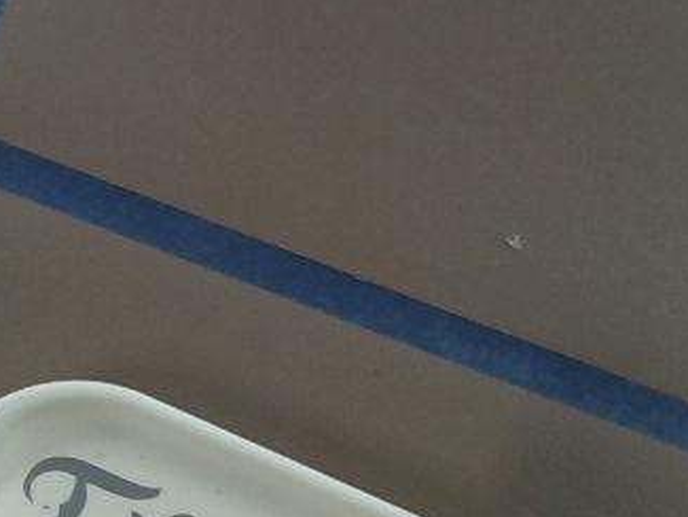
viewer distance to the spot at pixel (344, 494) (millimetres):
199
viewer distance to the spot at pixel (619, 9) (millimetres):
233
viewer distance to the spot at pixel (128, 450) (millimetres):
198
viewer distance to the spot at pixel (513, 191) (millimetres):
222
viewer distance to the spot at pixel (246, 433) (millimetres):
205
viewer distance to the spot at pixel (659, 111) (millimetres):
229
